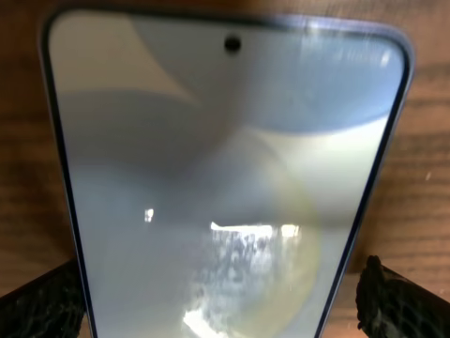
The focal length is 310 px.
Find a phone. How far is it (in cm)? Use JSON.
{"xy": [218, 141], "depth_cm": 7.1}
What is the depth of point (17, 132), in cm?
7.5
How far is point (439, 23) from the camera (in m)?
0.067
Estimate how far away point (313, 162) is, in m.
0.076
